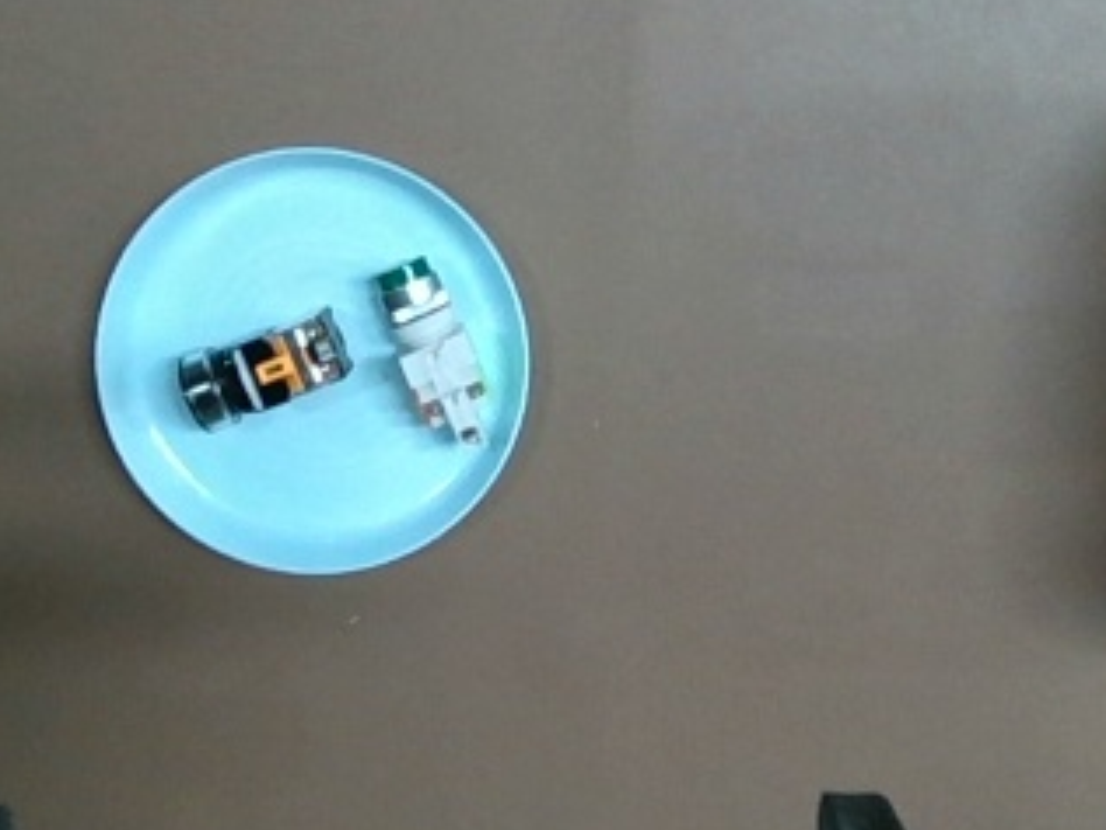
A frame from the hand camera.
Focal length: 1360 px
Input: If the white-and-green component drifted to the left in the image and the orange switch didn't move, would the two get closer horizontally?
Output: yes
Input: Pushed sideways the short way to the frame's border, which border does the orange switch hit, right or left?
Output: left
